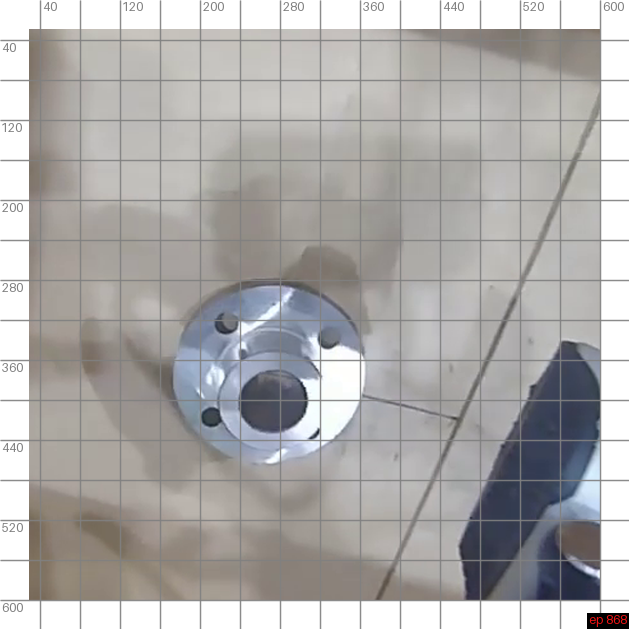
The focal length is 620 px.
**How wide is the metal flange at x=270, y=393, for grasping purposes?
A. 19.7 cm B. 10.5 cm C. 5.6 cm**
C

